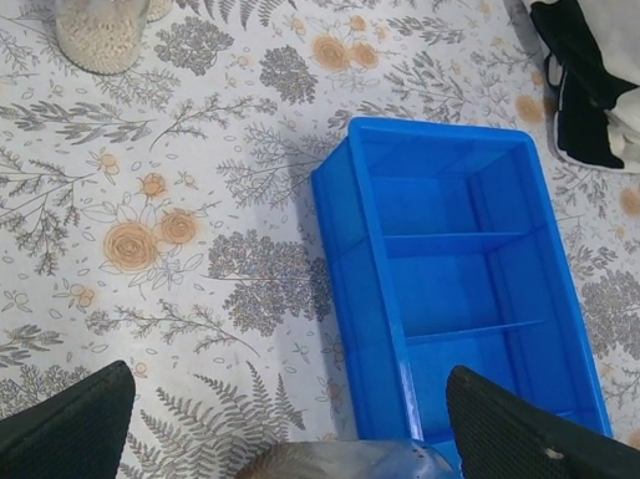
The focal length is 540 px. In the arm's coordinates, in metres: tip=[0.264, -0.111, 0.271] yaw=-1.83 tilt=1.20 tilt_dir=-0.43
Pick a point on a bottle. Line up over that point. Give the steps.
Bottle: pixel (96, 46)
Going straight down, the gripper lands at: (150, 426)
Error right in the picture ≈ -0.067 m
Error up in the picture ≈ 0.275 m
Picture right, in the arm's axes = (cos(yaw), sin(yaw)) = (cos(-1.83), sin(-1.83)) = (-0.256, -0.967)
Picture up, in the arm's axes = (-sin(yaw), cos(yaw)) = (0.967, -0.256)
Move = error right × picture right + error up × picture up = -0.067 × (-0.256, -0.967) + 0.275 × (0.967, -0.256) = (0.283, -0.006) m
Target = tip + move = (0.264, -0.111) + (0.283, -0.006) = (0.547, -0.117) m
Distance to move = √(0.283² + (-0.006)²) = 0.283 m
Lined up to begin with (within 0.02 m)? 0.283 ≥ 0.02, so no
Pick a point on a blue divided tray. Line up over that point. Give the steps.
Blue divided tray: pixel (441, 237)
Going straight down, the gripper lands at: (150, 426)
Error right in the picture ≈ 0.218 m
Error up in the picture ≈ 0.158 m
Picture right, in the arm's axes = (cos(yaw), sin(yaw)) = (cos(-1.83), sin(-1.83)) = (-0.256, -0.967)
Picture up, in the arm's axes = (-sin(yaw), cos(yaw)) = (0.967, -0.256)
Move = error right × picture right + error up × picture up = 0.218 × (-0.256, -0.967) + 0.158 × (0.967, -0.256) = (0.097, -0.251) m
Target = tip + move = (0.264, -0.111) + (0.097, -0.251) = (0.361, -0.362) m
Distance to move = √(0.097² + (-0.251)²) = 0.269 m
Lined up to begin with (within 0.02 m)? 0.269 ≥ 0.02, so no
